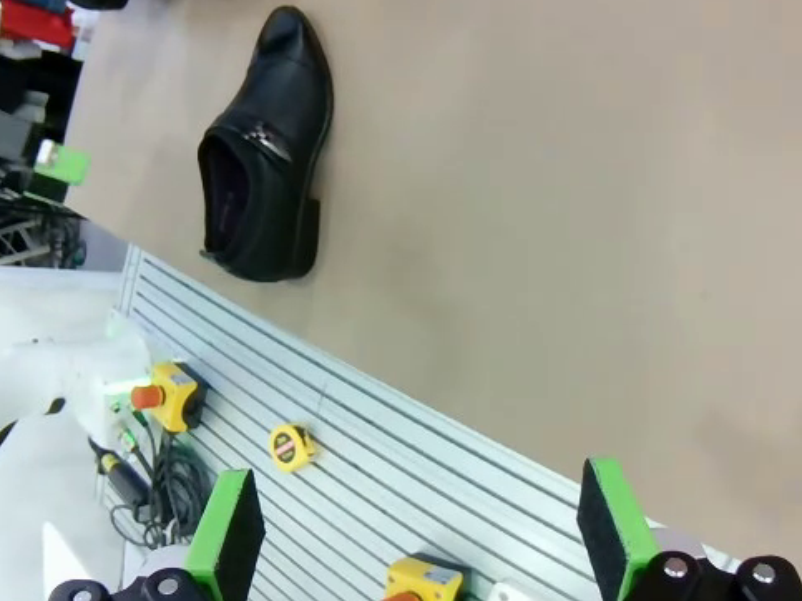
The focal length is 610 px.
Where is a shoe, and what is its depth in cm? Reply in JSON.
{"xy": [263, 148], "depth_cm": 48.4}
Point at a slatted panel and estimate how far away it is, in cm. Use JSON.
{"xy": [362, 477], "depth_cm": 68.8}
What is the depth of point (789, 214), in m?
0.323
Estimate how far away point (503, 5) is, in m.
0.437
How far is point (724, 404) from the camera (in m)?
0.346
